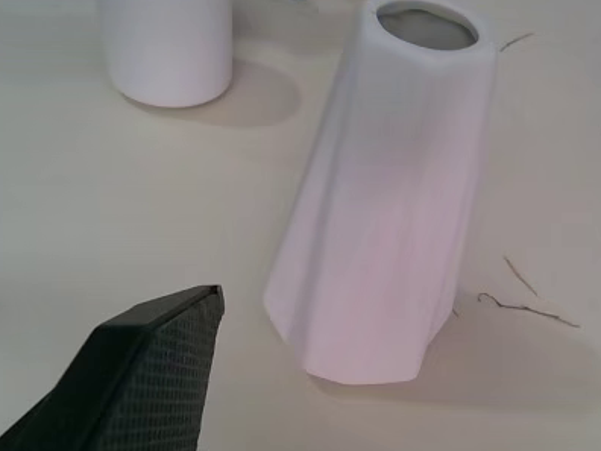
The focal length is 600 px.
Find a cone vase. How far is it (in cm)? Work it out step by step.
Pixel: (383, 195)
Opposite edges: (309, 164), (469, 216)
Apparent size = √((469 - 309)² + (216 - 164)²) = 168 px
Actual size ≈ 6.0 cm
Distance = focal length × actual size / apparent size = 600 × 6.0 / 168 = 21.4 cm
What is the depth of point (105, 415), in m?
0.063
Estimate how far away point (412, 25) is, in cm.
19.6
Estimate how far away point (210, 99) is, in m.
0.359
